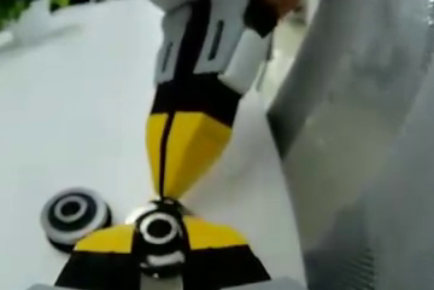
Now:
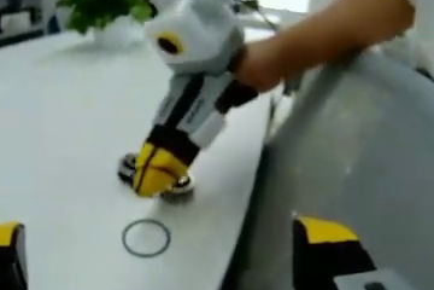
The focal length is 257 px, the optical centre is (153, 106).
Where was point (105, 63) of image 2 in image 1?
[24, 57]
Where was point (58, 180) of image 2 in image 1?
out of view
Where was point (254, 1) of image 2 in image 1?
out of view
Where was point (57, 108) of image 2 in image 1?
out of view
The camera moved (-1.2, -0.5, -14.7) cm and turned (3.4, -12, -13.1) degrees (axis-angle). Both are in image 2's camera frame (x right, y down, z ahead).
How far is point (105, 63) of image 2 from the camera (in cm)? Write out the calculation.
Same point in image 1: (24, 57)
Lens distortion: too large to triangulate
Depth by eye: about 75.6 cm
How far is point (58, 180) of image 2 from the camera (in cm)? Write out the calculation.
Same point in image 1: out of view, so can't triangulate
Depth by eye: about 28.3 cm
